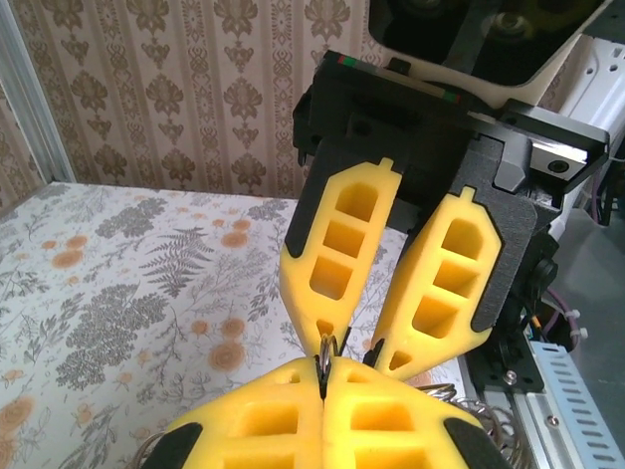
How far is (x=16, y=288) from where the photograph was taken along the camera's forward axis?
0.507 metres

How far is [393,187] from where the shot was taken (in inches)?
4.51

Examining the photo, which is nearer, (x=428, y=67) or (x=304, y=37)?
(x=428, y=67)

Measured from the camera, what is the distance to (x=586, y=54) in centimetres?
35.4

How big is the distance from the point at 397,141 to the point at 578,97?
1.120 feet

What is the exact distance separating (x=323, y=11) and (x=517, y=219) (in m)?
0.570

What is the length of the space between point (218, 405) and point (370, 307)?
436 millimetres

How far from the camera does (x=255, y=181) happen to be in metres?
0.759

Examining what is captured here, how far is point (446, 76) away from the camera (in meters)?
0.127

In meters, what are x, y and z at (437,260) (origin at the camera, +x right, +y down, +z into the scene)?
(0.036, 0.007, 0.110)

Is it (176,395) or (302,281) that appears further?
(176,395)

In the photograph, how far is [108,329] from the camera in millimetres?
453

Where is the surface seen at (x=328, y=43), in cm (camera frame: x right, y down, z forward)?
(2.5, -29.6, 59.9)

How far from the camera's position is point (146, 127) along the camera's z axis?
2.360ft

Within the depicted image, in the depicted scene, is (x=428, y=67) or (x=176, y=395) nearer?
(x=428, y=67)

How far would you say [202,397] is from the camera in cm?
38.6

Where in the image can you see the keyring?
[327, 346]

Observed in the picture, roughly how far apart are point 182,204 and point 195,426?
65.9 centimetres
